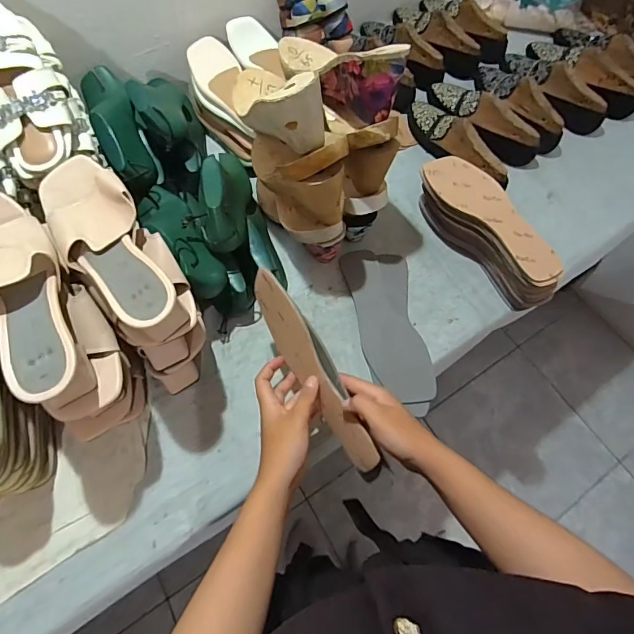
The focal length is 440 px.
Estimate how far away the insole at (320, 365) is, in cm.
50.6
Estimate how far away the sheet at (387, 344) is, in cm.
66.5
